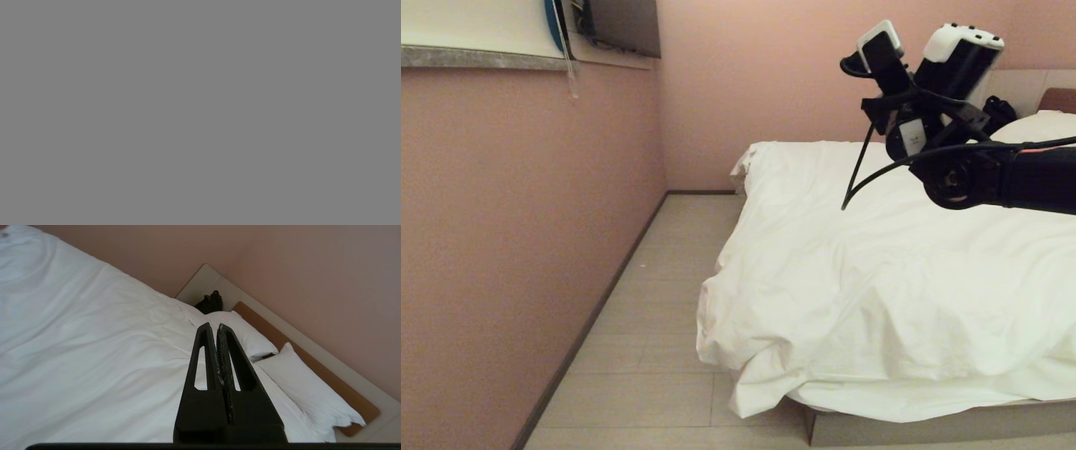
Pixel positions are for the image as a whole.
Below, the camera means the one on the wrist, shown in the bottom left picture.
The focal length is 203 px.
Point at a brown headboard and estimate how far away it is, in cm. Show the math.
Pixel: (313, 362)
Edge pixels: (238, 302), (375, 418)
Size in pixels = sqrt((375 - 238)^2 + (418 - 302)^2) = 180 px
Real size: about 167.9 cm
Depth = focal length * real size / size in pixels = 203 * 167.9 / 180 = 189.4 cm
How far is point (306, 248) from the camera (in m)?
2.150
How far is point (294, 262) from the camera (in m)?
2.218
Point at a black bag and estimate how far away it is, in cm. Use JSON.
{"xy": [209, 303], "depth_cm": 252.1}
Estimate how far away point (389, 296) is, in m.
1.596
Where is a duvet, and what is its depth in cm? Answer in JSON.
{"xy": [94, 334], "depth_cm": 65.6}
